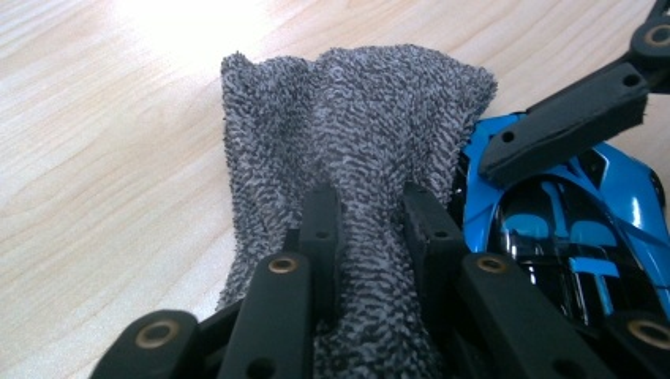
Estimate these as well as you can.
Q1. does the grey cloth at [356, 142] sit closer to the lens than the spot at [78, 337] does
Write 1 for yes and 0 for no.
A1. 1

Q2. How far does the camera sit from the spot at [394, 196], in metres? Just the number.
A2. 0.083

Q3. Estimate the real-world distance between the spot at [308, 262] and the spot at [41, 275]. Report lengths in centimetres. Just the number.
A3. 10.5

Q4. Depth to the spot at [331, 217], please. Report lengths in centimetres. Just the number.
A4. 7.1

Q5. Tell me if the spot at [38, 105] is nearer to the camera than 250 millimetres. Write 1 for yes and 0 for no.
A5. 1

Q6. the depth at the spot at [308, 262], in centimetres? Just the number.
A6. 6.4

